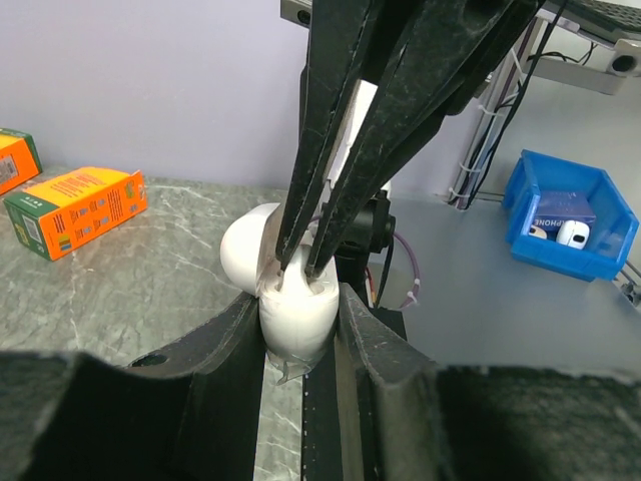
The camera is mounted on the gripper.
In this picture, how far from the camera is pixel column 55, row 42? Approx. 62.2 centimeters
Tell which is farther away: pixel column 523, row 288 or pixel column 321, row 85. Pixel column 523, row 288
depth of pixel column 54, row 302 Approx. 45.5 centimeters
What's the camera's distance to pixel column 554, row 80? Approx. 62.4 centimeters
